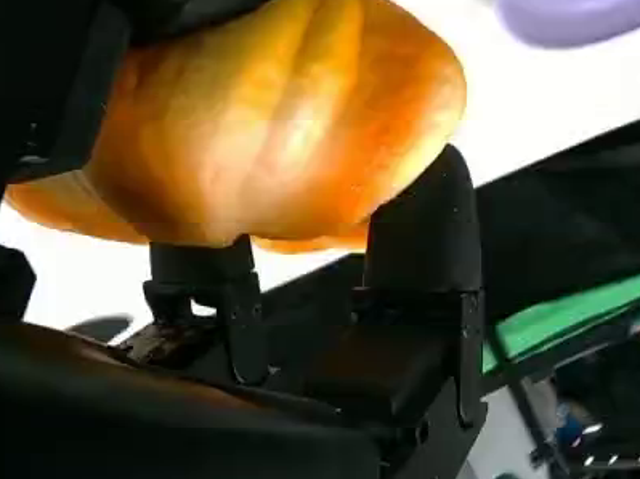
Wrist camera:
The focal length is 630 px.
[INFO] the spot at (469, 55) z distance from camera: 34.1 cm
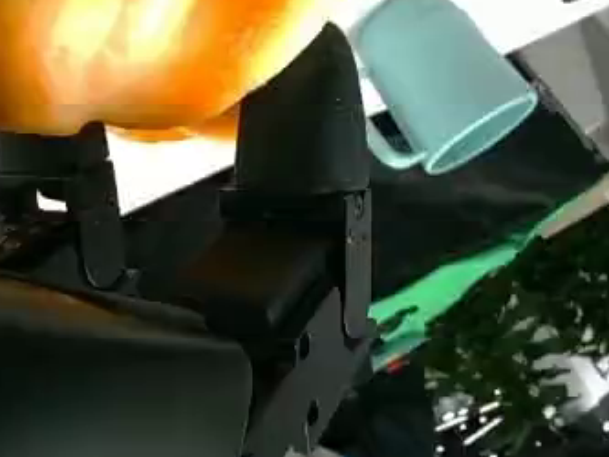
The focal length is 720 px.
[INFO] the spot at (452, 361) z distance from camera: 419.1 cm
